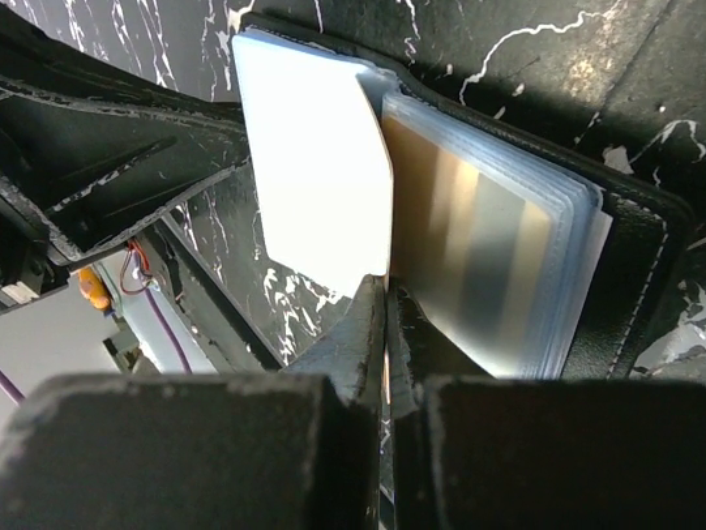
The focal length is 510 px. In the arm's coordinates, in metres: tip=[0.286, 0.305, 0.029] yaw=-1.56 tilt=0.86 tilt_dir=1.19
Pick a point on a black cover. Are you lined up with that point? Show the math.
Black cover: pixel (651, 226)
Spot straight below the gripper: (437, 258)
Gap right in the picture: about 0.062 m
Gap up in the picture: about 0.047 m
Picture right, in the arm's axes = (cos(yaw), sin(yaw)) = (cos(-1.56), sin(-1.56)) = (0.011, -1.000)
Picture up, in the arm's axes = (-sin(yaw), cos(yaw)) = (1.000, 0.011)
Move = gap right * picture right + gap up * picture up = 0.062 * (0.011, -1.000) + 0.047 * (1.000, 0.011) = (0.048, -0.061) m
Target = tip + move = (0.286, 0.305) + (0.048, -0.061) = (0.334, 0.244) m
Distance to move = sqrt(0.048^2 + (-0.061)^2) = 0.078 m
Lined up (within 0.02 m)? 0.078 >= 0.02, so no
